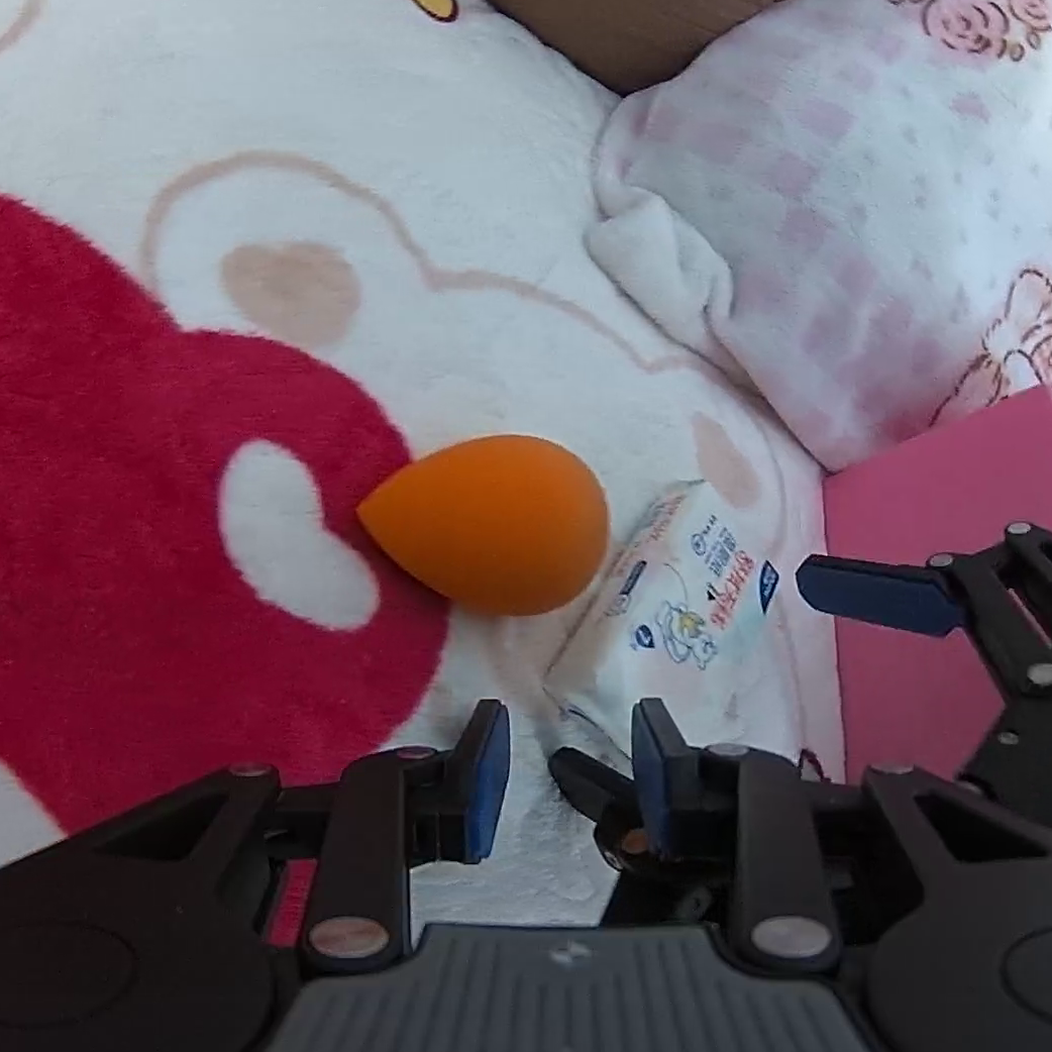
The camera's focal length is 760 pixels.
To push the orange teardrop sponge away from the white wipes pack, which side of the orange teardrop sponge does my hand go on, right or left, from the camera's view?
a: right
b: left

a

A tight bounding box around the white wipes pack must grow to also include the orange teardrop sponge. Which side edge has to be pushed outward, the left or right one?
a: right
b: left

b

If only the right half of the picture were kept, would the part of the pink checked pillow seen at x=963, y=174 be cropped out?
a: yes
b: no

b

